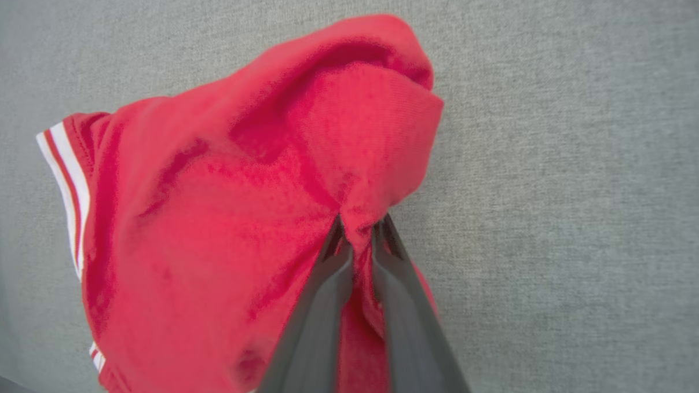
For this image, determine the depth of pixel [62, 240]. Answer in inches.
~7.8 inches.
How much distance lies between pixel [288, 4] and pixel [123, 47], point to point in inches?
~5.1 inches.
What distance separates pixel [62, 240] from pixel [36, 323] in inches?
~3.2 inches.
